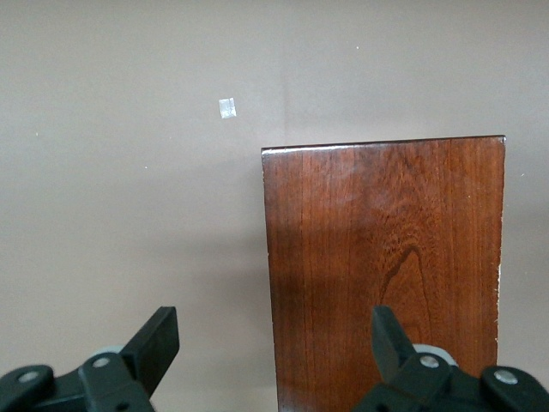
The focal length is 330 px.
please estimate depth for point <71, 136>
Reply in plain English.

I'd say 54.3 cm.

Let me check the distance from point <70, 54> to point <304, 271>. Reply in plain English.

The distance is about 50.6 cm.

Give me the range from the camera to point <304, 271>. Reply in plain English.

Approximately 36.1 cm.

